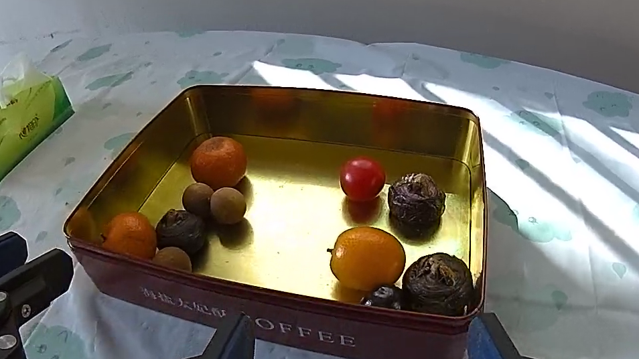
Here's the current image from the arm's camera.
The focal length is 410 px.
After turning the printed photo 360 degrees, which side of the wrinkled dark fruit @ x=181, y=231 is the cherry tomato @ x=360, y=177 on, left or right?
Answer: right
In the camera image, which one lacks the other on its right side: the cherry tomato @ x=360, y=177 or the wrinkled dark fruit @ x=181, y=231?
Answer: the cherry tomato
